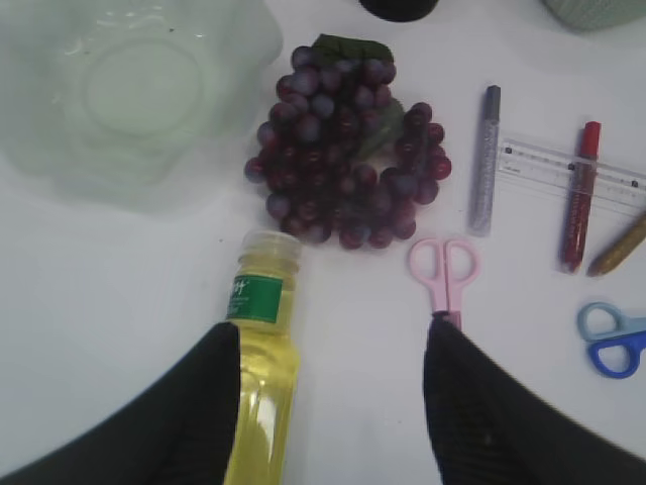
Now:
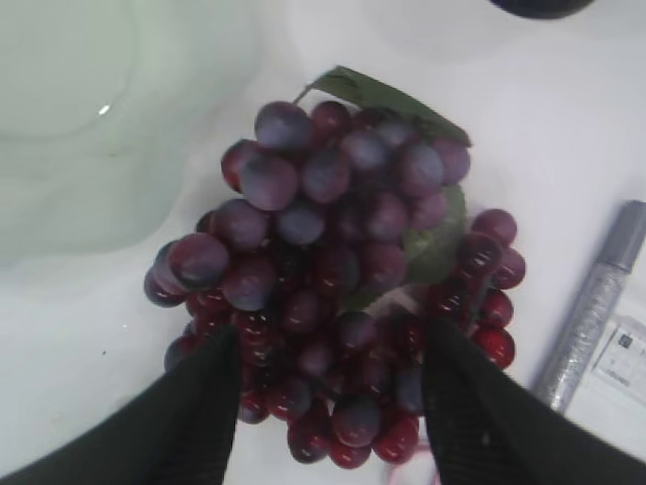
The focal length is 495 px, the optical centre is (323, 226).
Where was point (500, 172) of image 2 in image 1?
[415, 93]
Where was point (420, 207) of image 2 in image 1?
[378, 91]
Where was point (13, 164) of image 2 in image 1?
[146, 148]
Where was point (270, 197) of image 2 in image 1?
[308, 85]
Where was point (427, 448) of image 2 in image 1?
[427, 243]
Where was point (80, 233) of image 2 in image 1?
[193, 176]
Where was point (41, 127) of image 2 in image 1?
[158, 126]
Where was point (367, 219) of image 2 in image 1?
[354, 99]
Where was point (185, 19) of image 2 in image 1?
[224, 57]
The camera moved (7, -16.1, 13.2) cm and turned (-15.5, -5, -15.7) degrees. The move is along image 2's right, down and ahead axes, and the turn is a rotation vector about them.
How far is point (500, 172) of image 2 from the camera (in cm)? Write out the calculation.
Same point in image 1: (415, 93)
Lens distortion: small
Without the rotation = (415, 93) rotated by (15.5, 5, 15.7) degrees = (531, -27)
Parallax in y = -27 - 172 = -199 px
Pixels from centre = -27 - 226 = -253 px
Depth = (focal length * move down - pixels from centre * move ahead) / parallax = (495 * (-16.1) - (-253) * 13.2) / (-199) = (-7969.5 - (-3339.6)) / (-199) = -4629.9 / (-199) = 23.3 cm
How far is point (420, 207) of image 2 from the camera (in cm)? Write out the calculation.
Same point in image 1: (378, 91)
Lens distortion: small
Without the rotation = (378, 91) rotated by (15.5, 5, 15.7) degrees = (491, -40)
Parallax in y = -40 - 207 = -247 px
Pixels from centre = -40 - 226 = -266 px
Depth = (focal length * move down - pixels from centre * move ahead) / parallax = (495 * (-16.1) - (-266) * 13.2) / (-247) = (-7969.5 - (-3511.2)) / (-247) = -4458.3 / (-247) = 18.0 cm
